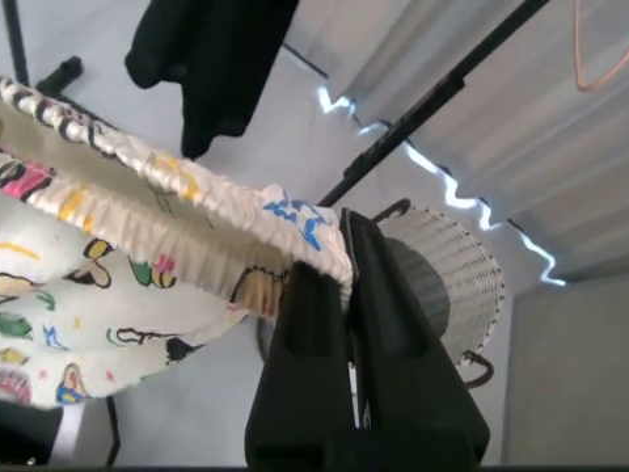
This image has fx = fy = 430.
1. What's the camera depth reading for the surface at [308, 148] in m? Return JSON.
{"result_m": 1.42}
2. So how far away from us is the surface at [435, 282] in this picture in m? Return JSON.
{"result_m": 1.06}
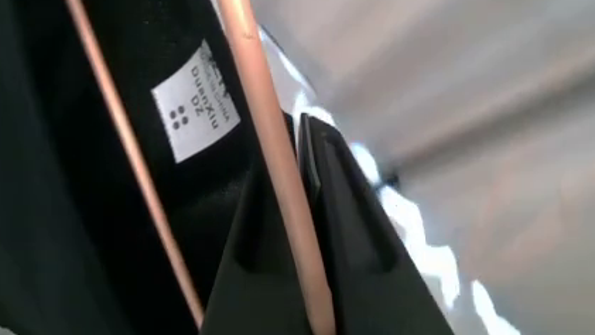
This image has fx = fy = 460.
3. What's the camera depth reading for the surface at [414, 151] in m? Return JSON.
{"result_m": 1.51}
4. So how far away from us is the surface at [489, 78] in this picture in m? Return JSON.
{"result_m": 1.21}
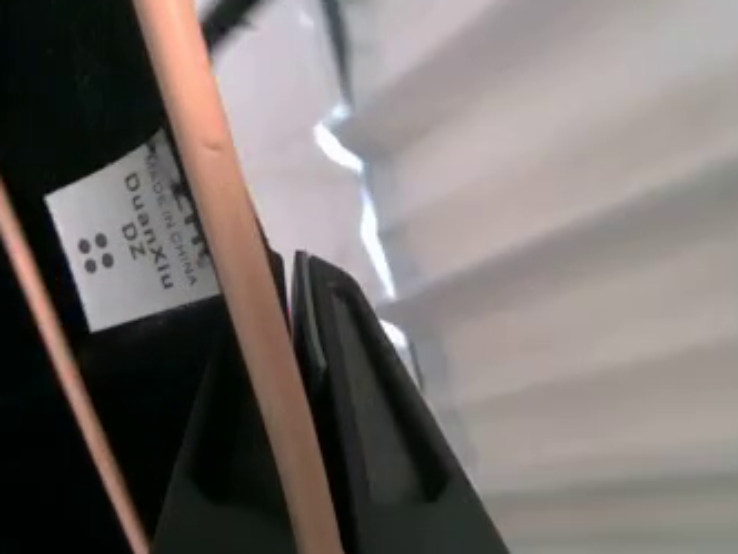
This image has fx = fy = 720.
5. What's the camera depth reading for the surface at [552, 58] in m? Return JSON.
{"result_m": 1.36}
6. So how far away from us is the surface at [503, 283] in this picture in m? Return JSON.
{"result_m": 1.43}
